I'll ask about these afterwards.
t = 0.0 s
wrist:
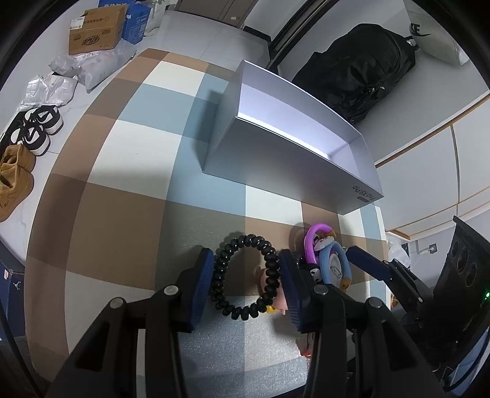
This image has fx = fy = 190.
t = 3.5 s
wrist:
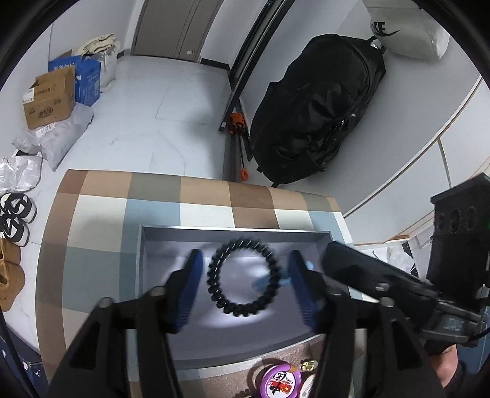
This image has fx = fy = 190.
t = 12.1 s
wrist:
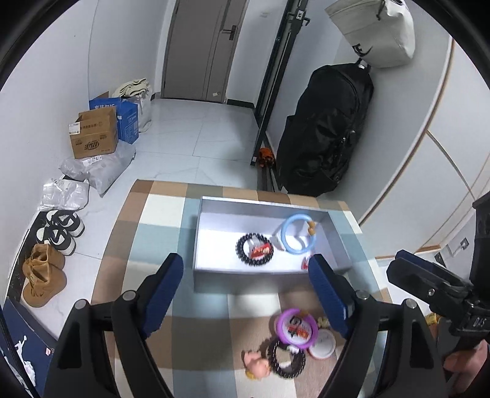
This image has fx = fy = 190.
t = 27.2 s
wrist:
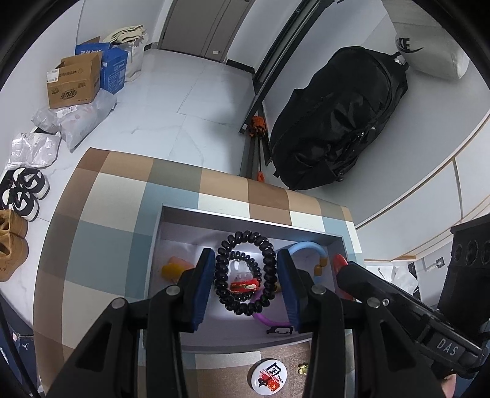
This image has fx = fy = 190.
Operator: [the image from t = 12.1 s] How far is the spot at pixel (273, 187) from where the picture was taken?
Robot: Close to 1062 millimeters.
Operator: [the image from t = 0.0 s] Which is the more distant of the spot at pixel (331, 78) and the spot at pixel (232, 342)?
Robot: The spot at pixel (331, 78) is further.
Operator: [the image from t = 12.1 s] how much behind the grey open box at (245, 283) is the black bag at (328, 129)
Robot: It's 238 millimeters deeper.
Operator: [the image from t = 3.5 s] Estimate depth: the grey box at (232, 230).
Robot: Depth: 143 millimeters.
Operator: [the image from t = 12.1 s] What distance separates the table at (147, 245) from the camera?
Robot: It's 222 millimeters away.
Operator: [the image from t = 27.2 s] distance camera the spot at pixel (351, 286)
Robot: 103 millimeters from the camera.
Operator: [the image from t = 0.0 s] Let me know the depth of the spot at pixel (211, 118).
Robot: It's 173 millimeters away.
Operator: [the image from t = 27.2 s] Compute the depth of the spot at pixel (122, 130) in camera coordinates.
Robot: It's roughly 712 millimeters from the lens.
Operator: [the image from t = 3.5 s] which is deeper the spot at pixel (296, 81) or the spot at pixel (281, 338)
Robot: The spot at pixel (296, 81).
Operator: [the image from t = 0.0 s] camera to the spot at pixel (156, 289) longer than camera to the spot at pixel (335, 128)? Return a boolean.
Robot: False
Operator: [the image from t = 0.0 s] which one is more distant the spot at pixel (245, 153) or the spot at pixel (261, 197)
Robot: The spot at pixel (261, 197) is more distant.
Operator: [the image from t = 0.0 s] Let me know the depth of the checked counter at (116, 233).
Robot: 100 millimeters from the camera.
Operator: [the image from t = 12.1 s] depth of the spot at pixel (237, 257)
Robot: It's 242 millimeters away.
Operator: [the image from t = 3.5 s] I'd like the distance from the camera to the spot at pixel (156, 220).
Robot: Roughly 184 millimeters.
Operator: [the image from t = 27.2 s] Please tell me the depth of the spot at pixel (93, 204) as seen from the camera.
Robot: 148 millimeters or so.
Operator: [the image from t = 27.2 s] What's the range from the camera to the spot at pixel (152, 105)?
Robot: Around 883 millimeters.
